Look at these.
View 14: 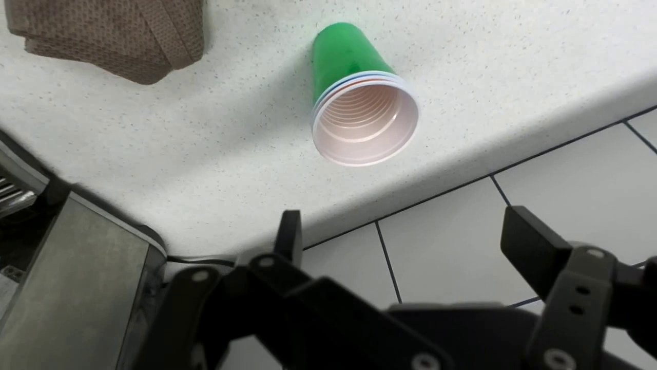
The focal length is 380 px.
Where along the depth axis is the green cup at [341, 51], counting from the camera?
32.9 cm
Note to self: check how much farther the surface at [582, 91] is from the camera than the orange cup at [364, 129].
14.6 cm
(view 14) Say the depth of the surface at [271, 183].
55.0 cm
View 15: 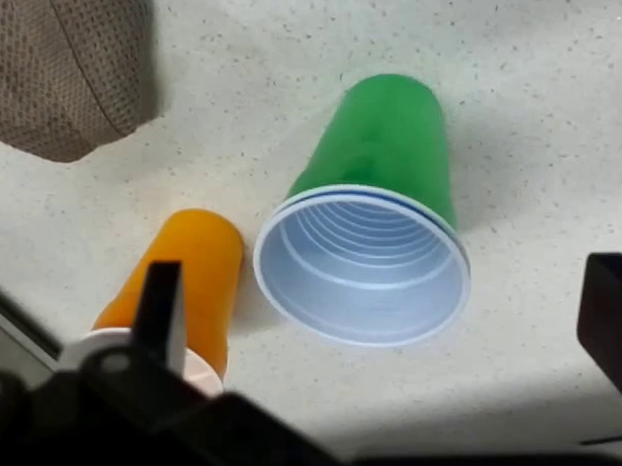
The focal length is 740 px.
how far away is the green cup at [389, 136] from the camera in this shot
33.7 cm
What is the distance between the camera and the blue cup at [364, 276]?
36.5 cm
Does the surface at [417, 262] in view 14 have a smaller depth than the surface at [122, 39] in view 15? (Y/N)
N
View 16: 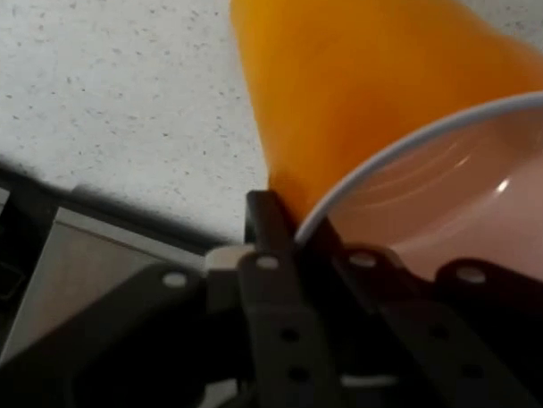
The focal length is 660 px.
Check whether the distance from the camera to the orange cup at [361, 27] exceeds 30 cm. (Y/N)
N
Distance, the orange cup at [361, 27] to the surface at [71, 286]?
20.6 cm
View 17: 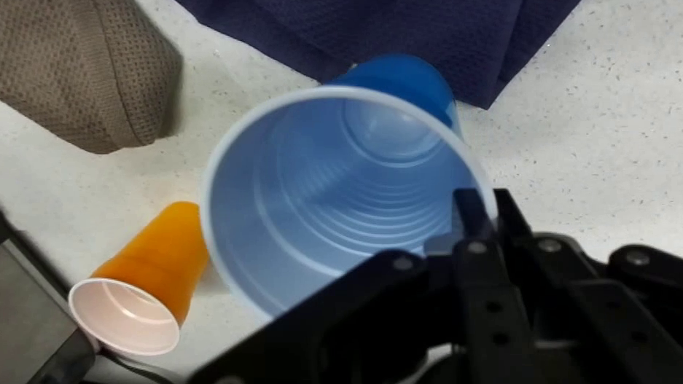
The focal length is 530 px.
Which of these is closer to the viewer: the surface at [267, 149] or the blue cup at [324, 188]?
the surface at [267, 149]
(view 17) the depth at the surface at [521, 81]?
37.7 cm
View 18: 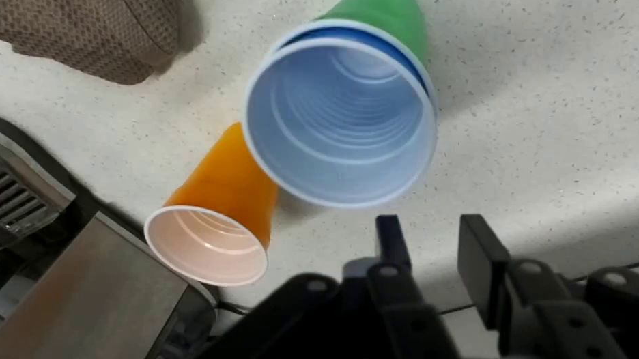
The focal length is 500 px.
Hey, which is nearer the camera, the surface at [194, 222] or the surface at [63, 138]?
the surface at [194, 222]
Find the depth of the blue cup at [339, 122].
30.0 cm
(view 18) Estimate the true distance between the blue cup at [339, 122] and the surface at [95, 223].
35.3 cm
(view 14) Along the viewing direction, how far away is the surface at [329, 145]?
34.0 cm
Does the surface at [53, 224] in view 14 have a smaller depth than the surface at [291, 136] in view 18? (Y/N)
N
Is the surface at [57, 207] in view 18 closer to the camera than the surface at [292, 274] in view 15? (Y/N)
N
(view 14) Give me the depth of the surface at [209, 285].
10.4 cm
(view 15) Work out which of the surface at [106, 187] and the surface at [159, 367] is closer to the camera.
the surface at [159, 367]
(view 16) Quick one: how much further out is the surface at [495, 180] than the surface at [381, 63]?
5.3 cm
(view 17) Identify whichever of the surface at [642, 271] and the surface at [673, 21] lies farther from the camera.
the surface at [673, 21]
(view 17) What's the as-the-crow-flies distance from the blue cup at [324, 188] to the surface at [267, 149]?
4.0 cm
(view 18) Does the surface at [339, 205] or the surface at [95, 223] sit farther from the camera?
the surface at [95, 223]
